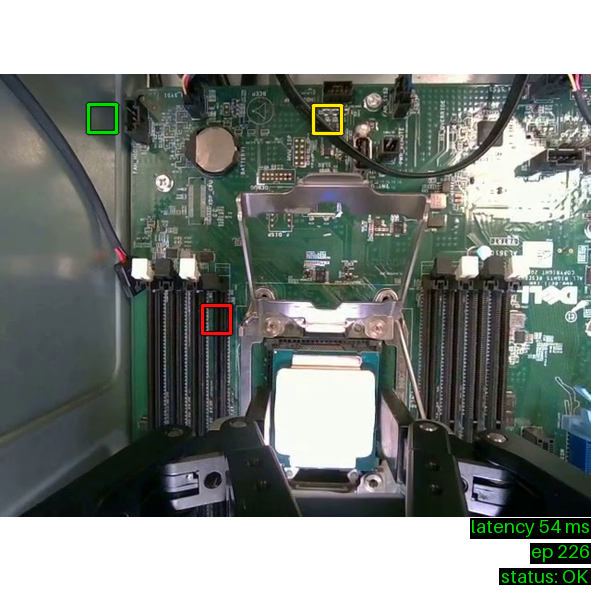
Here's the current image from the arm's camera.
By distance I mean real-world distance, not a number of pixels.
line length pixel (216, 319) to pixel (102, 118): 9.8 cm
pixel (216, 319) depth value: 16.8 cm
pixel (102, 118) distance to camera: 15.2 cm
